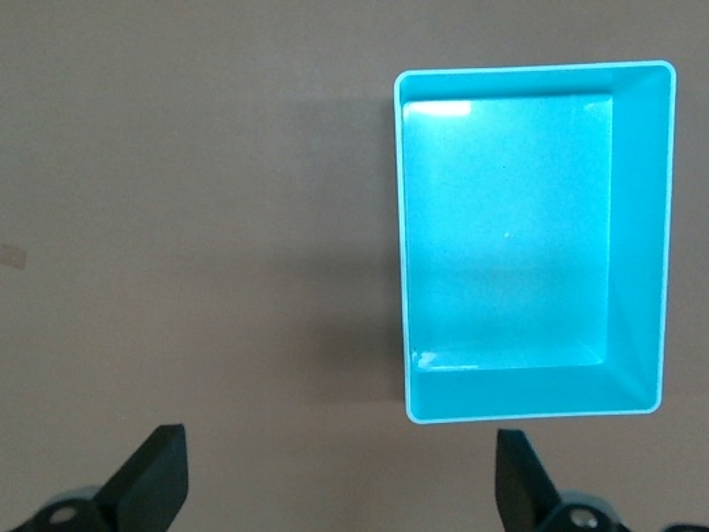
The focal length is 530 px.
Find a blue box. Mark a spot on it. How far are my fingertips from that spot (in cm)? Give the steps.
Where the fingertips would meet: at (346, 442), depth ≈ 16.4 cm
Blue box: at (533, 169), depth ≈ 55.4 cm
Forward = object depth - fingertip depth = 55.4 - 16.4 = 39.0 cm
Right of the fingertips ≈ 17.1 cm
Down from the fingertips ≈ -14.4 cm
Distance = √(forward² + right² + down²) = √(39.0² + 17.1² + (-14.4)²) = 45.0 cm
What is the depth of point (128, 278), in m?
0.574
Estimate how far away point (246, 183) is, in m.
0.559
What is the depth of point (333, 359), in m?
0.588
